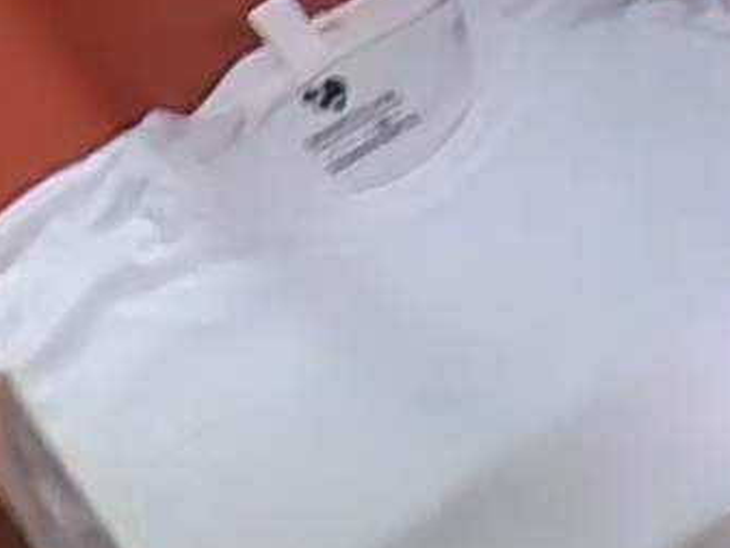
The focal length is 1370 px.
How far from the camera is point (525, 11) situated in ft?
2.372

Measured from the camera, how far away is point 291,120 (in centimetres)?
68.3

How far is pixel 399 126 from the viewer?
688 mm

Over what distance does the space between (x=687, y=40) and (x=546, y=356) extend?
0.204 m

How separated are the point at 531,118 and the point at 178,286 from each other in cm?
20.3

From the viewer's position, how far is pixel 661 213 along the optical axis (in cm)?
66.8

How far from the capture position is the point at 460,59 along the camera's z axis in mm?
710

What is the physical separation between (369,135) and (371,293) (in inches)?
3.69

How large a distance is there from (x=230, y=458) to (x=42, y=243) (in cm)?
14.2

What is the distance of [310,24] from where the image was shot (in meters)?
0.699

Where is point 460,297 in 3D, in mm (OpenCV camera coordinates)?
(45, 11, 640)

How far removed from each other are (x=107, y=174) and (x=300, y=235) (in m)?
0.099

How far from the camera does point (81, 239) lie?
63.5cm

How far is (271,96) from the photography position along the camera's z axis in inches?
26.97

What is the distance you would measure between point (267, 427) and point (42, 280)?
0.127 m

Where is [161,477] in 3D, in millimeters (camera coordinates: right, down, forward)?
(-84, 84, 568)

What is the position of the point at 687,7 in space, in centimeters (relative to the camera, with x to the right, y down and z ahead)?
(17.1, -14.1, 71.9)

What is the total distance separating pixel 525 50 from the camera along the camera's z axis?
71.6cm
